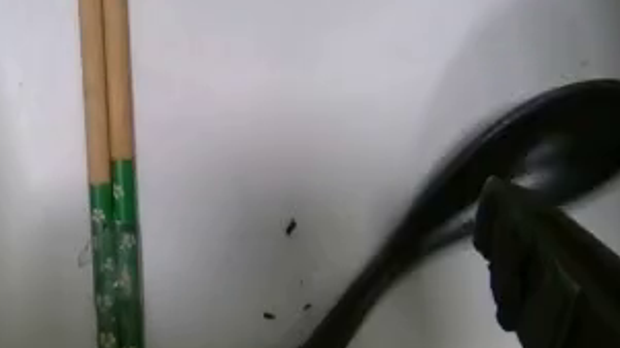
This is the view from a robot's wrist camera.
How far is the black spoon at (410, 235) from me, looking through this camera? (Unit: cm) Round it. 22cm.
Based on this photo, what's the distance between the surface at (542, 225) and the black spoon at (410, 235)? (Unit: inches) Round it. 4in.
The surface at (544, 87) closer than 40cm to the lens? Yes.
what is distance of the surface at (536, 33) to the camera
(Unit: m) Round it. 0.23m.
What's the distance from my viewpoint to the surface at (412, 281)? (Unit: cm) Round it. 22cm.
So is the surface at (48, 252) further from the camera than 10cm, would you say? Yes.
